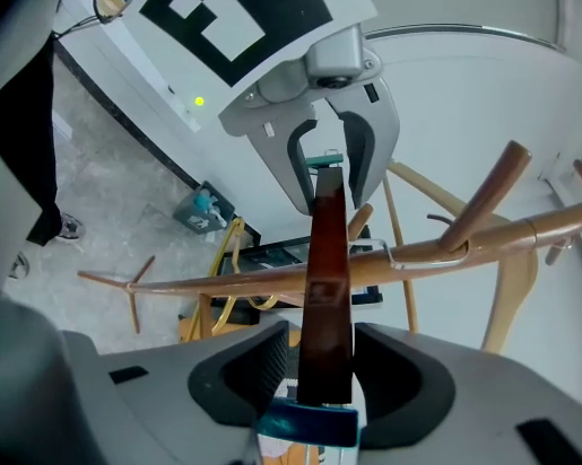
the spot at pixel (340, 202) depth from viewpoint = 14.5 cm.
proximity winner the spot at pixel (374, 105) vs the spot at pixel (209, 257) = The spot at pixel (374, 105).
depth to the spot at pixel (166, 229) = 89.0 cm.
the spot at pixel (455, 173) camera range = 74.6 cm.
